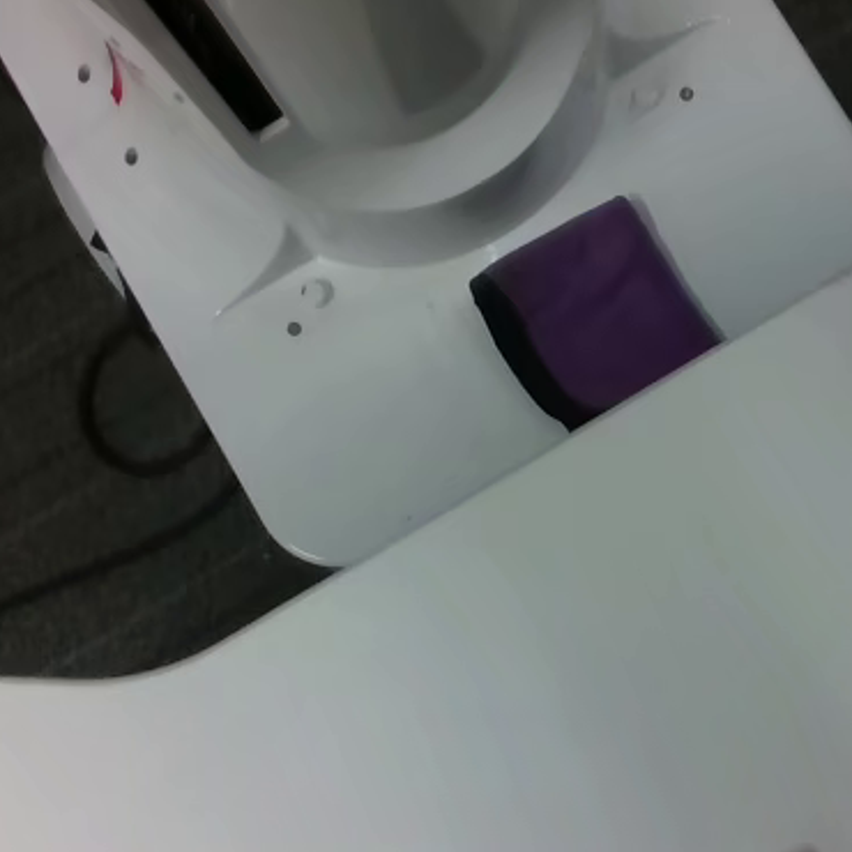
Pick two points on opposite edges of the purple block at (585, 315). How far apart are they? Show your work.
Actual size: about 10.4 cm
Edge pixels: (509, 361), (671, 264)
Apparent size = sqrt((671 - 509)^2 + (361 - 264)^2) = 189 px
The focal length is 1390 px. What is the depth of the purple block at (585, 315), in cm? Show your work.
Depth = focal length * actual size / apparent size = 1390 * 10.4 / 189 = 76.5 cm
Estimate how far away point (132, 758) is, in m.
0.258
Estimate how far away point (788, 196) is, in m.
0.783
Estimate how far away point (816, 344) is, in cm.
25.7
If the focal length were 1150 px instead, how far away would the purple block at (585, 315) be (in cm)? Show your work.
Depth = focal length * actual size / apparent size = 1150 * 10.4 / 189 = 63.3 cm
